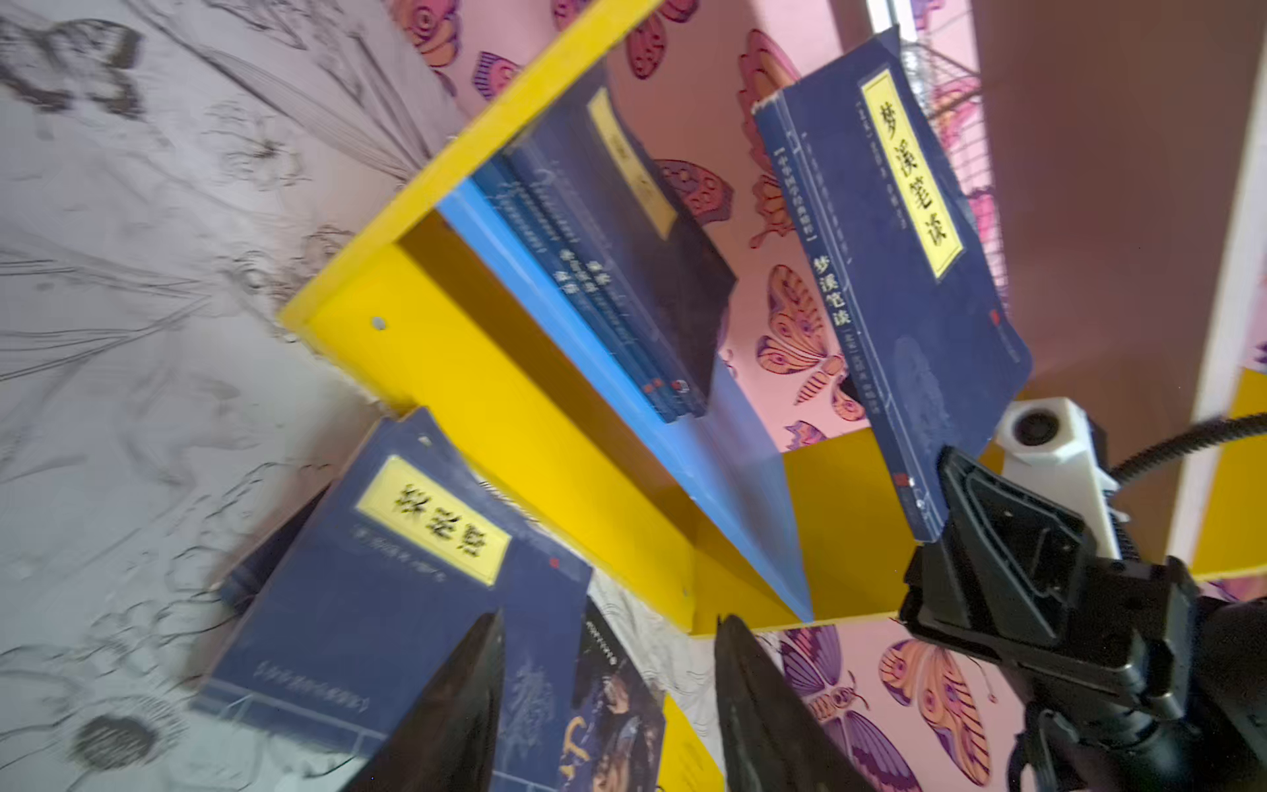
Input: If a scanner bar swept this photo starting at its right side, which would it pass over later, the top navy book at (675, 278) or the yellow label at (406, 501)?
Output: the yellow label
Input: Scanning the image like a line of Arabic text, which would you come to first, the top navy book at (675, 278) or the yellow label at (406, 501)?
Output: the top navy book
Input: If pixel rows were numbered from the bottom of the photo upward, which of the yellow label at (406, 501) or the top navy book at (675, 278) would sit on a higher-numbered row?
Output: the top navy book
